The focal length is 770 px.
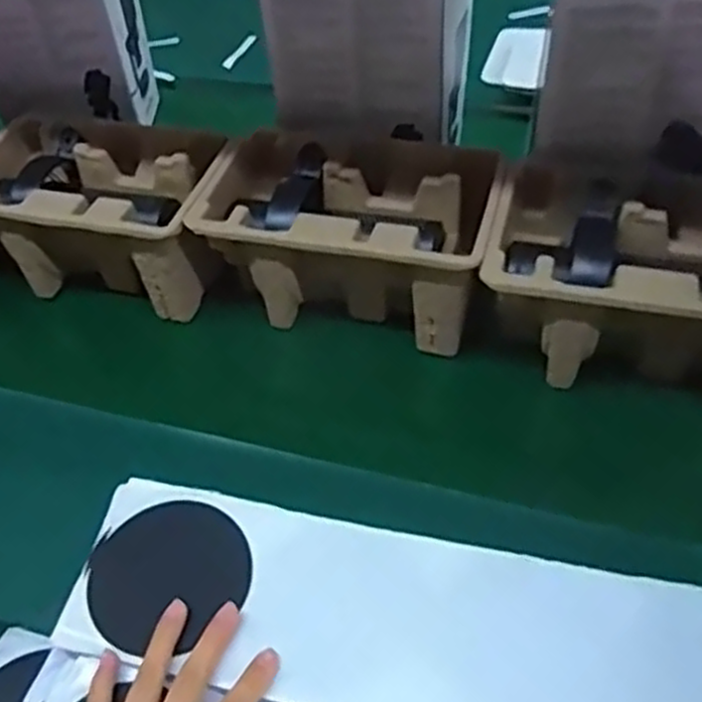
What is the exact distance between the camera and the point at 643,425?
0.661 meters

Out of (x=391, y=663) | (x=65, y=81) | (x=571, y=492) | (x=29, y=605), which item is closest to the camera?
(x=391, y=663)

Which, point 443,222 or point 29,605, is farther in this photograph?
point 443,222

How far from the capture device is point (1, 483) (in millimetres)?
577

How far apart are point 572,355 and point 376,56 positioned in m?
0.298

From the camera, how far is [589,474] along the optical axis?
2.299 ft

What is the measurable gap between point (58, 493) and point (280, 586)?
23.3 centimetres

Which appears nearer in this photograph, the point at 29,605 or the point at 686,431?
the point at 29,605

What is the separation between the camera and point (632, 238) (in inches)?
22.41

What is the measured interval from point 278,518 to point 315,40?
0.411 meters

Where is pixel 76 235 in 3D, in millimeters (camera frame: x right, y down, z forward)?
(-224, -94, 612)

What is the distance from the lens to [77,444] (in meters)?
0.582

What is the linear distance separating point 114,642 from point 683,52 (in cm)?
53.7

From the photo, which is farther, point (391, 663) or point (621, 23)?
point (621, 23)

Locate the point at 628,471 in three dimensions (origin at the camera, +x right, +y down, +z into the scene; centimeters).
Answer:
(23.8, 10.4, 68.1)

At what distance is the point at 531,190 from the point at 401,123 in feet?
0.453

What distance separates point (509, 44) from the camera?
93.7 centimetres

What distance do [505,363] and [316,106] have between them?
28.2 cm

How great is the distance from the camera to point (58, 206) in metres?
0.596

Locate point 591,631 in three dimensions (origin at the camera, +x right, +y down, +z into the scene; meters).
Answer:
(0.124, 0.146, 0.407)

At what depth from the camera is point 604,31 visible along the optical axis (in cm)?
55.2

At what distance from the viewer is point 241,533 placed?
45.3 centimetres

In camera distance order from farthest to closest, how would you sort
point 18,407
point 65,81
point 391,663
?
point 65,81 → point 18,407 → point 391,663
